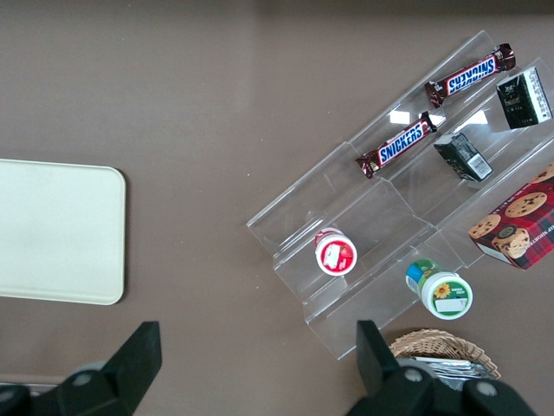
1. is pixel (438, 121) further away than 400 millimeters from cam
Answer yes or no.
Yes.
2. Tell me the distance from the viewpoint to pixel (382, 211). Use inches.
23.7 inches.
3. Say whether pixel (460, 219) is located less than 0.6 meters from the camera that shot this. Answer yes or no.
Yes.
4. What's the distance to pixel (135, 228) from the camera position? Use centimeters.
That's 62.9 centimeters.
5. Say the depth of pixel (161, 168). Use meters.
About 0.613 meters from the camera.
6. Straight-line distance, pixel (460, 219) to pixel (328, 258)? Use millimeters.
It's about 217 millimeters.
